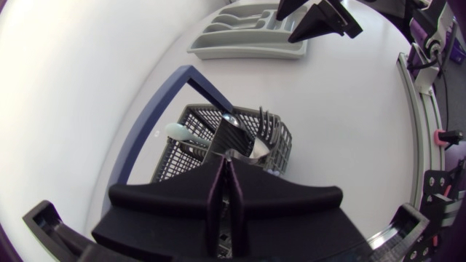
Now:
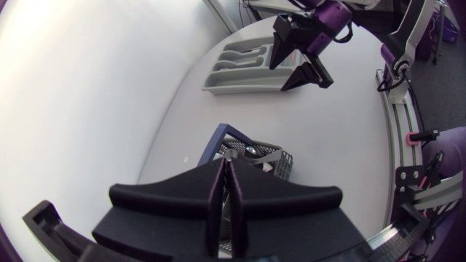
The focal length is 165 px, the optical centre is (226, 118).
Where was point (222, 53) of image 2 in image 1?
[217, 16]
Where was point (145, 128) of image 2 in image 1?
[120, 94]
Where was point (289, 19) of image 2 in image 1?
out of view
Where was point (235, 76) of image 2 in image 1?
[228, 40]
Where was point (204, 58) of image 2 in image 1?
[196, 24]
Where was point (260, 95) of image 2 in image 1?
[256, 61]
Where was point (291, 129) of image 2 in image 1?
[295, 104]
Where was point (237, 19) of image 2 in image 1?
out of view
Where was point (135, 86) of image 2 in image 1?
[114, 46]
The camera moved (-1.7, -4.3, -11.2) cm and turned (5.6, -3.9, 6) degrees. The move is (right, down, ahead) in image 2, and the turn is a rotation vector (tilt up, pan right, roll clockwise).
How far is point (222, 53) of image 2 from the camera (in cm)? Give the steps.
In image 1: (217, 16)
Lens distortion: too large to triangulate
Depth by eye ≈ 69.8 cm
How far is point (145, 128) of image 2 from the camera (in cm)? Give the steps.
In image 1: (120, 94)
Lens distortion: too large to triangulate
Depth by eye ≈ 71.8 cm
